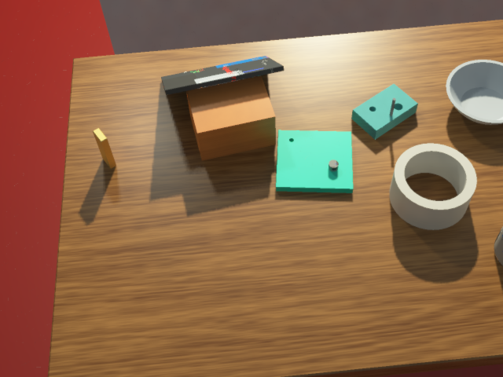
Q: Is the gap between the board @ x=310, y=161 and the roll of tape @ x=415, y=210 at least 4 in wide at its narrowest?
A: no
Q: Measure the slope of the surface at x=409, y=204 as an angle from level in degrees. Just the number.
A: 89
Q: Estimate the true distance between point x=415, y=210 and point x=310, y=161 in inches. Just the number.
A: 6
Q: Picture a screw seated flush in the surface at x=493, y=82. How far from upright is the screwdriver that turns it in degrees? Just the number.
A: 49
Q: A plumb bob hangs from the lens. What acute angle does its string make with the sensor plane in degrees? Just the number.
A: 56
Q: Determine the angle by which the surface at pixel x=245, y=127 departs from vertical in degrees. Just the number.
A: 0
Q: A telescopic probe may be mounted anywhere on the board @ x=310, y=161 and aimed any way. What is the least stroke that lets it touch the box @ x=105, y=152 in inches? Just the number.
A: 9
